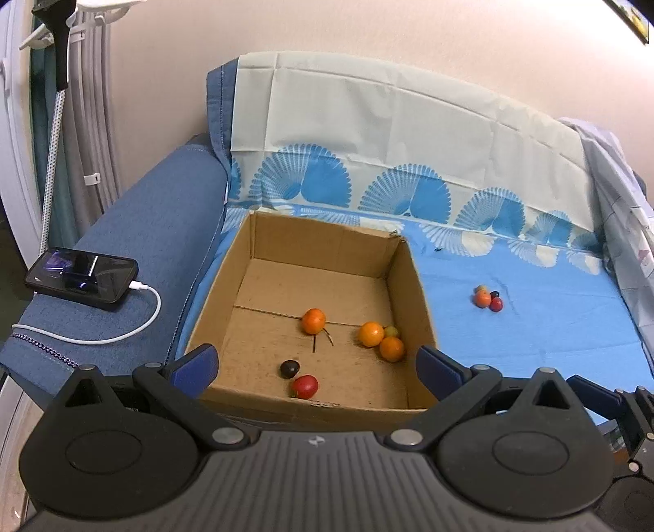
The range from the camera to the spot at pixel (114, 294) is 0.28 m.
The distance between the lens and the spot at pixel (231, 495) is 0.04 m.
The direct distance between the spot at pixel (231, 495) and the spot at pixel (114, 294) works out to 0.32 m.
